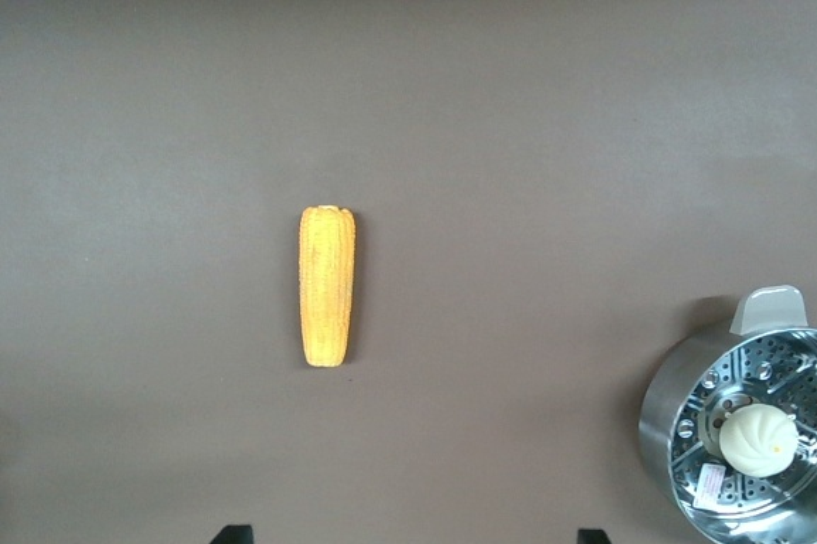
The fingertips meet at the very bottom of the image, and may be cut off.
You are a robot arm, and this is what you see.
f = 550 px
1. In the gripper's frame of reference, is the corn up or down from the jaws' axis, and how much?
Move 7 cm up.
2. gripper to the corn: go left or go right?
Confirmed: left.
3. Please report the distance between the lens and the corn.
Roughly 50 cm from the viewpoint.
